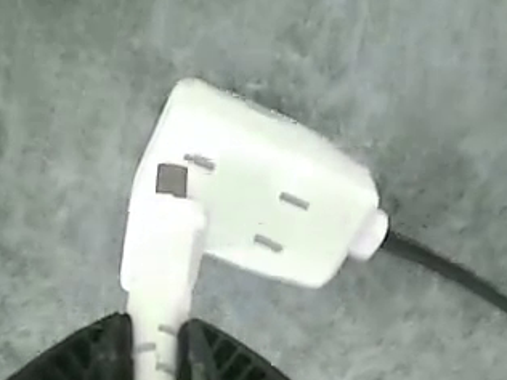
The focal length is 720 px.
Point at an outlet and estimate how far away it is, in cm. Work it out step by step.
Position in the image: (292, 207)
Endpoints: (150, 143), (379, 243)
Size in the image = √((379 - 150)² + (243 - 143)²) = 250 px
Real size ≈ 5.7 cm
Depth = focal length × real size / size in the image = 720 × 5.7 / 250 = 16.4 cm
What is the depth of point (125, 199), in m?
0.174
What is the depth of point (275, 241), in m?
0.161
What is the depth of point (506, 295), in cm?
18.4
